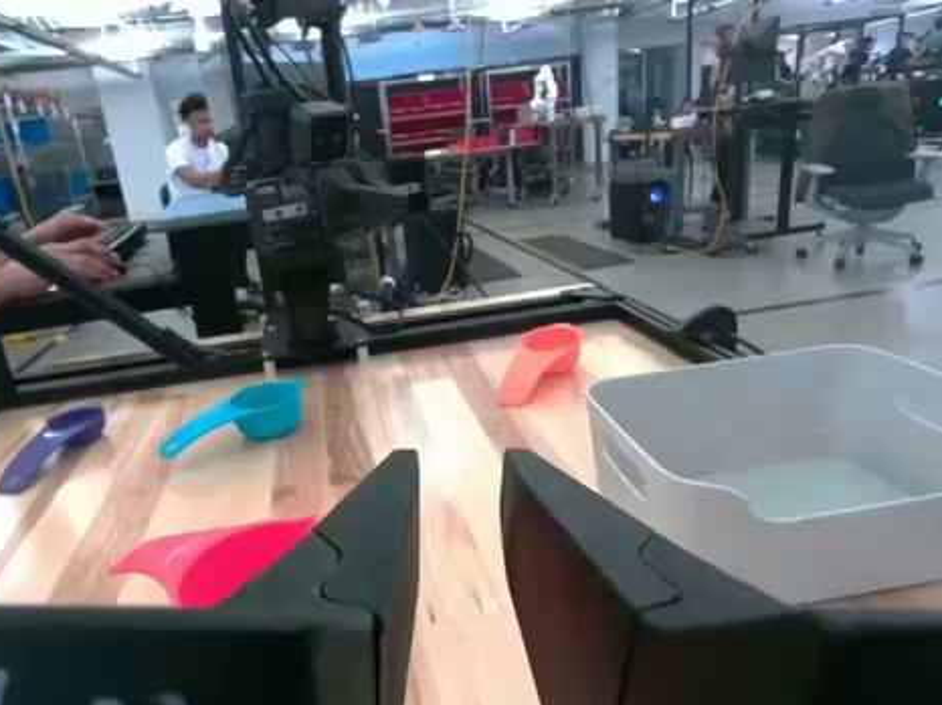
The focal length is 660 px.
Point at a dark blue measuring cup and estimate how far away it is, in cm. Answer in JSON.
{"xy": [263, 407], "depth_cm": 61.4}
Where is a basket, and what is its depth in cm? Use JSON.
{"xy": [825, 465], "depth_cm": 43.8}
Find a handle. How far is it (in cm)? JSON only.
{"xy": [223, 413], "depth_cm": 56.7}
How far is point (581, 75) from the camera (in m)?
4.636
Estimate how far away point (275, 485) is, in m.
0.505
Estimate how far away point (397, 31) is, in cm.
452.3
